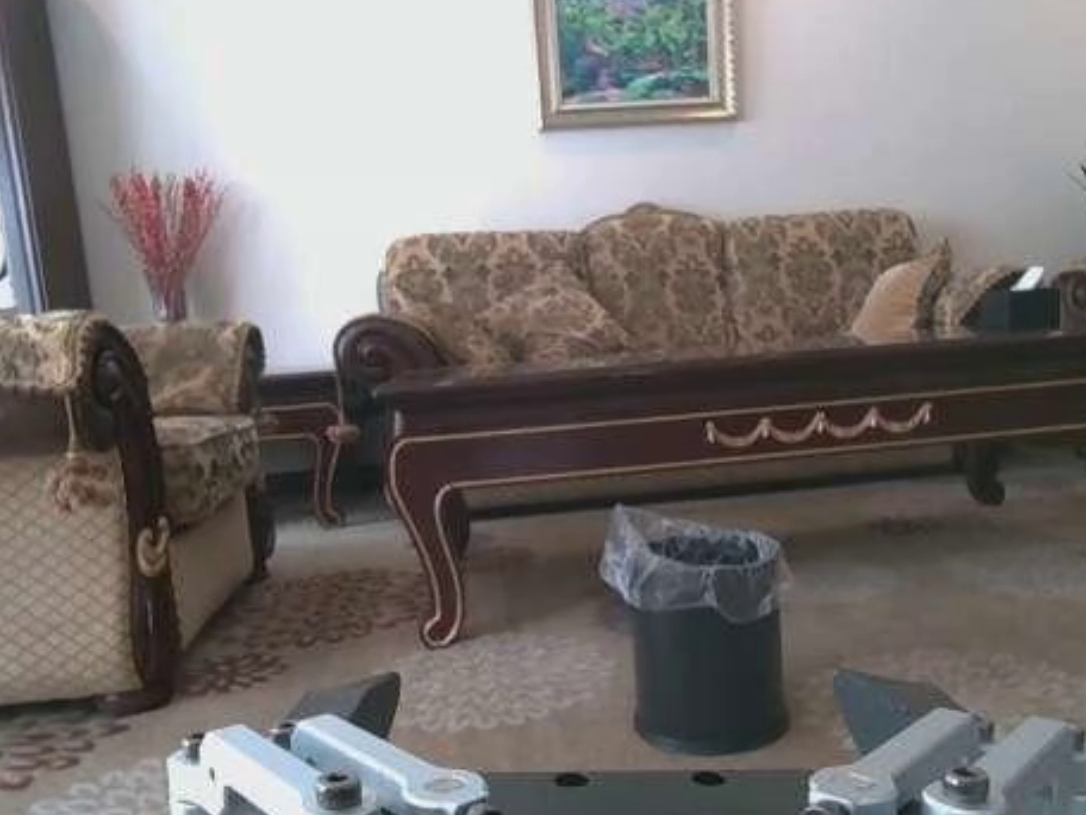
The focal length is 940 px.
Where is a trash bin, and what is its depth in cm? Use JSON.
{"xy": [696, 582], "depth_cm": 126.0}
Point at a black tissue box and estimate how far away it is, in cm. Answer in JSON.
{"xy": [1008, 308], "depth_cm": 201.7}
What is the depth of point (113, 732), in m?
1.52
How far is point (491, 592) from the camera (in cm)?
218.8
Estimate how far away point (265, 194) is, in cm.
363.8
